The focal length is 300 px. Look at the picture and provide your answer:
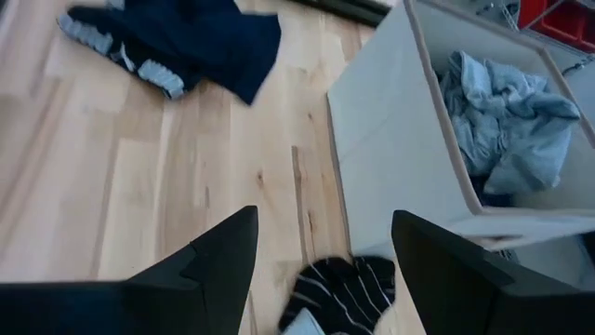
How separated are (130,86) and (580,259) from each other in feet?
9.045

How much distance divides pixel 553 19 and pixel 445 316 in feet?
11.429

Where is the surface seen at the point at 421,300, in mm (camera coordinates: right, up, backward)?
(36, -38, -87)

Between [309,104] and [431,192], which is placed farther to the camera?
[309,104]

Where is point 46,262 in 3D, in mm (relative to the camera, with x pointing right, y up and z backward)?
(-238, -88, -281)

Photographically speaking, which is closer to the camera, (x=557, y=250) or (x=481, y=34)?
(x=481, y=34)

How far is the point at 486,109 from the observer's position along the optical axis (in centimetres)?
38.0

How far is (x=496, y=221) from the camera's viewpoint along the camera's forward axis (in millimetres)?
280

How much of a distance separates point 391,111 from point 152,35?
1.050 feet

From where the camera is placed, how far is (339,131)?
473 mm

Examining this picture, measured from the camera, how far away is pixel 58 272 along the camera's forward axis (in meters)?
0.281

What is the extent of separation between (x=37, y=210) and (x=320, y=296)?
0.311m

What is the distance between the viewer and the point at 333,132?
1.632 ft

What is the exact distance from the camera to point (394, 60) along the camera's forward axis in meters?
0.362

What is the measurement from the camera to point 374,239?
14.46 inches

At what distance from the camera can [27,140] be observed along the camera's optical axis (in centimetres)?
31.6

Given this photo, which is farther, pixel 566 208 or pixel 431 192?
pixel 566 208
